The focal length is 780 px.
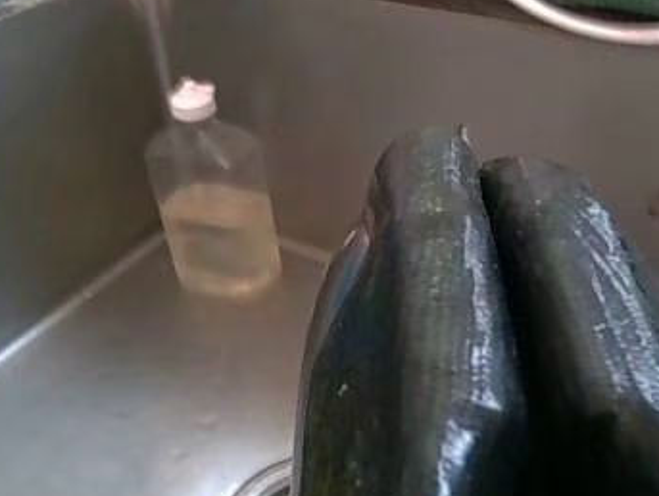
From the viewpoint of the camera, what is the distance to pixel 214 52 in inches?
22.23

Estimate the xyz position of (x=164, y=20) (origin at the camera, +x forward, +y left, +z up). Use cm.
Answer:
(57.0, 12.4, 17.1)

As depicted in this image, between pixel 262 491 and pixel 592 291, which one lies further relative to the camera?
pixel 262 491

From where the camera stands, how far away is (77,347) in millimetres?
570

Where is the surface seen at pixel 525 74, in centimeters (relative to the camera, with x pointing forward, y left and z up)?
(43.1, -11.4, 10.2)

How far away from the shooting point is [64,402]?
53.0 centimetres

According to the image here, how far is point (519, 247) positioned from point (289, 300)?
1.716ft

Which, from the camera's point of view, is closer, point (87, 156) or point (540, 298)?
point (540, 298)

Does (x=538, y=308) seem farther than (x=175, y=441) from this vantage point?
No

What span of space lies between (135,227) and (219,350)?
138 millimetres

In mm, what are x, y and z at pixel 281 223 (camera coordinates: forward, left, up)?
(624, 39, 21)

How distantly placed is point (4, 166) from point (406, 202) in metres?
0.49

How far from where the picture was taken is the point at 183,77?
1.942 ft

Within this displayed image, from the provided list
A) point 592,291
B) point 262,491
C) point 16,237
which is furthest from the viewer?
point 16,237

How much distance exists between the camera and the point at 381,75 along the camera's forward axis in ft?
1.61

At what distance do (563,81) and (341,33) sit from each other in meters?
0.15

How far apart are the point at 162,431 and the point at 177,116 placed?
0.20 meters

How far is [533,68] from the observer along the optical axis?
1.397ft

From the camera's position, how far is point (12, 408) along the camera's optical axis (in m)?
0.53

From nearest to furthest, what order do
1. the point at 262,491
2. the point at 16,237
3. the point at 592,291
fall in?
the point at 592,291 → the point at 262,491 → the point at 16,237

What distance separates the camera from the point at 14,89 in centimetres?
49.9

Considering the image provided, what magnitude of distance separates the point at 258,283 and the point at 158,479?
163 millimetres

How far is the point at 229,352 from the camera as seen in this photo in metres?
0.55
